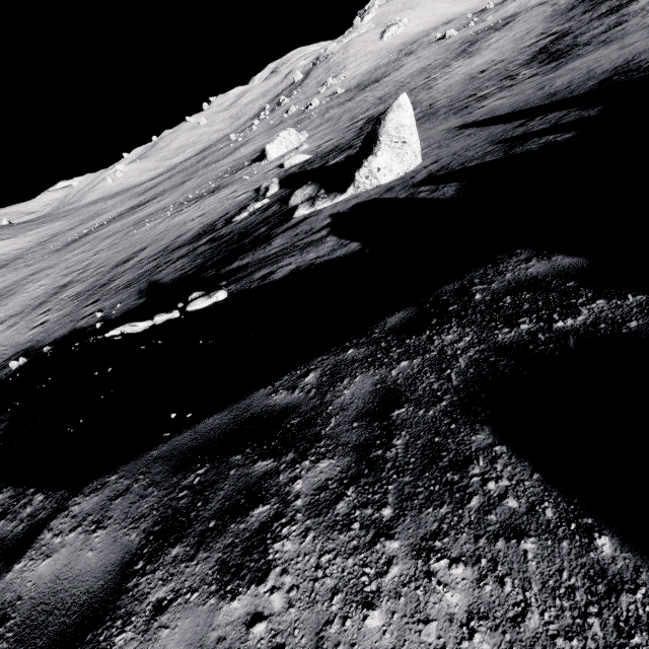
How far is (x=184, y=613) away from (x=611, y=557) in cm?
240

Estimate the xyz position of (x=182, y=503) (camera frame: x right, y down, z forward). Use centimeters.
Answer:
(-117, 147, 267)

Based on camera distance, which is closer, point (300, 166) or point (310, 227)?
point (310, 227)

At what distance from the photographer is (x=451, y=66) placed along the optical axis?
40594 millimetres

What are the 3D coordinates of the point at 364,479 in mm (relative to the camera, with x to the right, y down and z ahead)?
(293, 1130, 2371)

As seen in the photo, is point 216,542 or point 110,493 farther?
point 110,493

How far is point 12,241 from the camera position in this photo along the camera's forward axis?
6519 centimetres

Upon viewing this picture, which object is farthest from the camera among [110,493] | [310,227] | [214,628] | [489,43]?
[489,43]

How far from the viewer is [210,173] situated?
2077 inches

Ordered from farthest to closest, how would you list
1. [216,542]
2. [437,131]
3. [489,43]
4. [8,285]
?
[489,43], [8,285], [437,131], [216,542]

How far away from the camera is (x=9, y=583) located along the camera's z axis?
101 inches

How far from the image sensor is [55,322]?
72.0ft

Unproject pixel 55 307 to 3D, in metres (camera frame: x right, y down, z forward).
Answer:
(-21.33, -1.33, 25.70)

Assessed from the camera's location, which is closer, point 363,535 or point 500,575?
point 500,575

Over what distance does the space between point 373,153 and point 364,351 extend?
42.5 ft

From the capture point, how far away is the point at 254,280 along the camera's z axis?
1006 cm

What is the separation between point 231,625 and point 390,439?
1.53 m

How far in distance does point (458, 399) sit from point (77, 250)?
51.6 meters

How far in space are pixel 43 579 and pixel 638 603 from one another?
12.4 feet

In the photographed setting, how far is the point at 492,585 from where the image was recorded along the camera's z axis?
1650 millimetres

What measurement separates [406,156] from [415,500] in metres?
14.5

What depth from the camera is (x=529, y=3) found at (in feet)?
198

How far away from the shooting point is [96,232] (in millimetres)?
48281
